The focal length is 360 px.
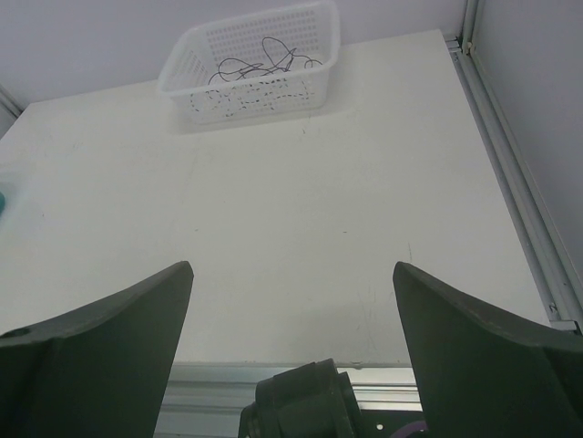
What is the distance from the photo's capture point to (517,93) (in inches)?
22.86

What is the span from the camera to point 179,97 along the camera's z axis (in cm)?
65.5

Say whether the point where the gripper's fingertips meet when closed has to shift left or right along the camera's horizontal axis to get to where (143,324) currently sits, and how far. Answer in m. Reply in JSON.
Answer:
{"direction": "left", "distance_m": 0.040}

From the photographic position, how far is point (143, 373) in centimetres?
9.9

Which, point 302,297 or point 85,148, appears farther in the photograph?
point 85,148

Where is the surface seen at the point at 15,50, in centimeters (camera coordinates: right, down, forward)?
(-69.2, -43.1, 87.9)

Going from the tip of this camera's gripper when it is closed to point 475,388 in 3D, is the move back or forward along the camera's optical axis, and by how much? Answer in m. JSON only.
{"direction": "back", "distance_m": 0.071}

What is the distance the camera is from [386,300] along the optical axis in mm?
447

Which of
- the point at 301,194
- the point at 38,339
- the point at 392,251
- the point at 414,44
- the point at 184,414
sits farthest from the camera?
the point at 414,44

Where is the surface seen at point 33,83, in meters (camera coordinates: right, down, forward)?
(-0.702, -0.379, 0.953)

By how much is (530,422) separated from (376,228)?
0.454m

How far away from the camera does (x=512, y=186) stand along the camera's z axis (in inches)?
20.46

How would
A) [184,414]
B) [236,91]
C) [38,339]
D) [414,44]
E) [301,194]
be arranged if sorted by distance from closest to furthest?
[38,339], [184,414], [301,194], [236,91], [414,44]

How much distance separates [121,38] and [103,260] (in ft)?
1.861

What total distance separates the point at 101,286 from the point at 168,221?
0.146m

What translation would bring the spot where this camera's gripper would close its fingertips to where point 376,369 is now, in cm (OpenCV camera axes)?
(9.7, 14.8, 25.4)

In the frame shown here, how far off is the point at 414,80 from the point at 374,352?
1.736 feet

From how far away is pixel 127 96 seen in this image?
0.900m

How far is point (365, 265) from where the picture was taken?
0.481 meters

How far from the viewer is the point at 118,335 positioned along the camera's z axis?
0.278 ft

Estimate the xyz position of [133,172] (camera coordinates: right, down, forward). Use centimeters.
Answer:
(-31.9, -10.2, 70.8)

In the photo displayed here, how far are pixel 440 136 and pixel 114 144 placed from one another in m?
0.671

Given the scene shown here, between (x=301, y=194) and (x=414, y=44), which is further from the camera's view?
(x=414, y=44)

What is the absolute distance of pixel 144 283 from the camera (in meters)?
0.109

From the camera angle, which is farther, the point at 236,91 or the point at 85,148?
the point at 85,148

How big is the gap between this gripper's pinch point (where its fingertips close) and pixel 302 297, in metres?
0.335

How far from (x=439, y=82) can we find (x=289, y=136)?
303 millimetres
